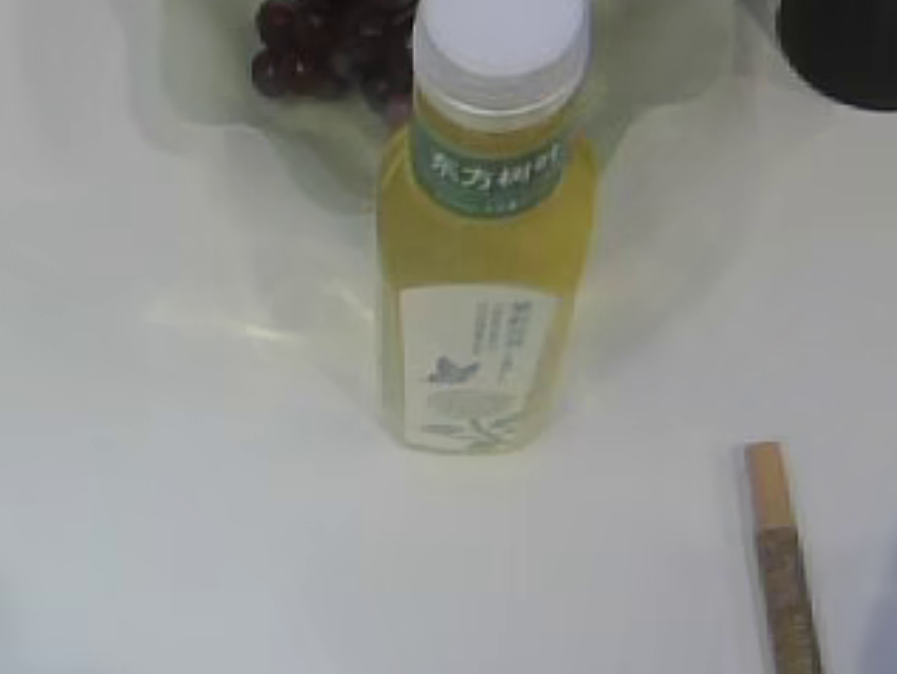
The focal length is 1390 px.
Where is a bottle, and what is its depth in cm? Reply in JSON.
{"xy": [485, 199], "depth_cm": 35.9}
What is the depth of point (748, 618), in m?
0.467
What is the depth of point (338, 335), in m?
0.518
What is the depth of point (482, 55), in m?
0.318
